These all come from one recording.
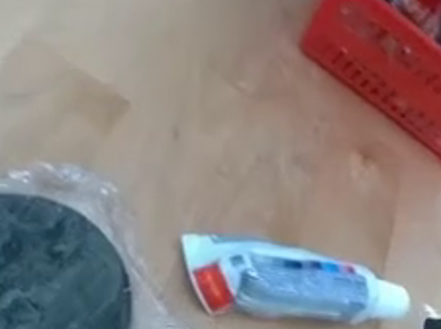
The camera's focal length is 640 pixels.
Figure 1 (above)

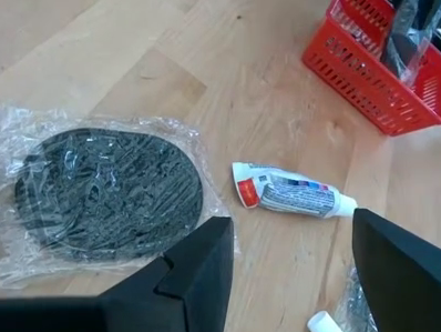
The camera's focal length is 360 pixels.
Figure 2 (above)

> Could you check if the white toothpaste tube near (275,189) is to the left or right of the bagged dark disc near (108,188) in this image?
right
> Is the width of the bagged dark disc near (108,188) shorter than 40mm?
no
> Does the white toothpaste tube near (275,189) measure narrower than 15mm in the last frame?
no
